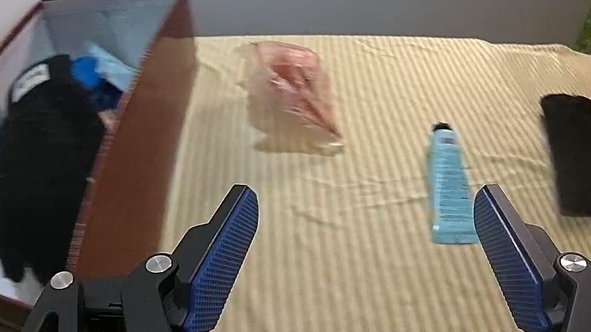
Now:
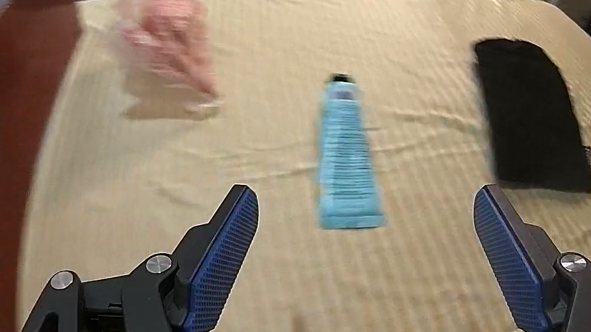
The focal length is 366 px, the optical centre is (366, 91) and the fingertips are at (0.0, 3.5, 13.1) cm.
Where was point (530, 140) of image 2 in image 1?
[585, 178]
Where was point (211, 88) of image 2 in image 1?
[336, 129]
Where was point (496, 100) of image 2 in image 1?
[558, 145]
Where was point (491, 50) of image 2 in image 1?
[554, 104]
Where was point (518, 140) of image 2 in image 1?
[575, 178]
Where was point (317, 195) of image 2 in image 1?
[431, 218]
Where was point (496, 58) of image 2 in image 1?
[558, 110]
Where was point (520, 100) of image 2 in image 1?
[578, 146]
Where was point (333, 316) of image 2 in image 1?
[444, 308]
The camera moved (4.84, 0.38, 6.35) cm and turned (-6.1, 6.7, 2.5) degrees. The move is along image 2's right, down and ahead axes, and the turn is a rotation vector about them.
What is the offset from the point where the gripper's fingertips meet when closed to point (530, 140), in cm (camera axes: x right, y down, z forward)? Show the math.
In image 1: (585, 178)
Lens distortion: too large to triangulate
Depth by eye ≈ 25.4 cm
Right of the camera ≈ 12.3 cm
Down from the camera ≈ 3.6 cm
From the fingertips = (right, down, depth) - fingertips = (12.3, 3.6, 25.4) - (0.0, 3.5, 13.1) = (12.3, 0.1, 12.3) cm
Between the fingers? no
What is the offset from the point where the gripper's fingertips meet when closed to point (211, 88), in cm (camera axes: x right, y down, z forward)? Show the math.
In image 1: (336, 129)
Lens distortion: too large to triangulate
Depth by eye ≈ 24.4 cm
Right of the camera ≈ -11.0 cm
Down from the camera ≈ -0.2 cm
From the fingertips = (right, down, depth) - fingertips = (-11.0, -0.2, 24.4) - (0.0, 3.5, 13.1) = (-11.0, -3.7, 11.3) cm
Between the fingers? no
